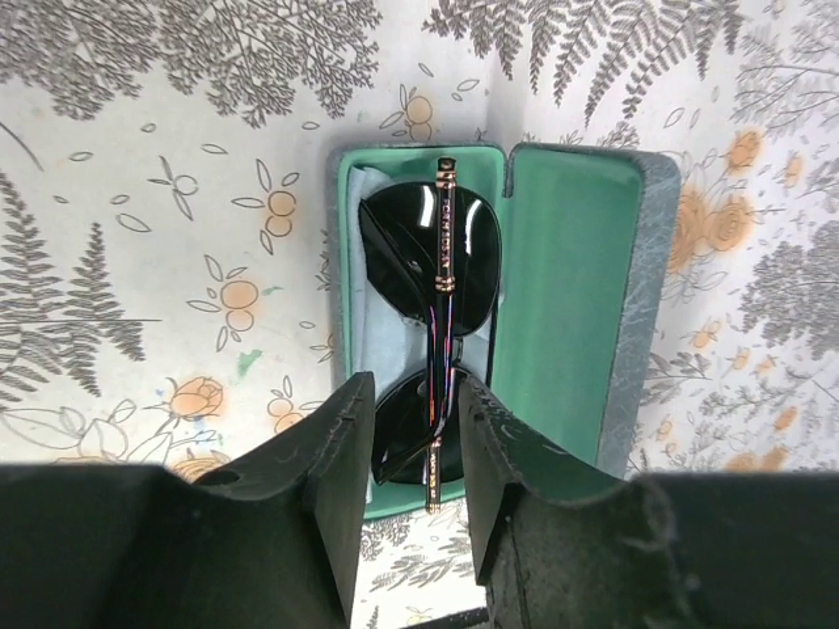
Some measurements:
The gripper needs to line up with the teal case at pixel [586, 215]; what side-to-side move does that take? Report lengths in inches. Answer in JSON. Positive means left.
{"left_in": -2.1}
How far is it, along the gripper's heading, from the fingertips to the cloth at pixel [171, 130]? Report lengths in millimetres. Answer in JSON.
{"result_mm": 67}
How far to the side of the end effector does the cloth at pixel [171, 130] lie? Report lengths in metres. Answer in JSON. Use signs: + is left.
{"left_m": 0.078}
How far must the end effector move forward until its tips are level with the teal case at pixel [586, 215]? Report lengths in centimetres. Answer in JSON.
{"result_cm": 4.7}
